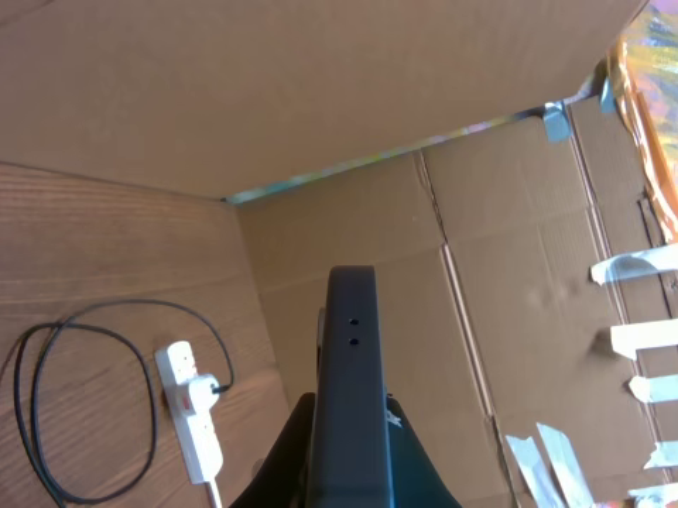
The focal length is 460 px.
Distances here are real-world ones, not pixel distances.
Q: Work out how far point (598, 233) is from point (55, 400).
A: 93.5cm
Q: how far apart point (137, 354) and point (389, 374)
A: 54.2cm
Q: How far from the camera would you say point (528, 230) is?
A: 92.5cm
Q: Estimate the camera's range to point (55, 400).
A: 50.7cm
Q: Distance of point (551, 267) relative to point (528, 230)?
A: 8.7cm
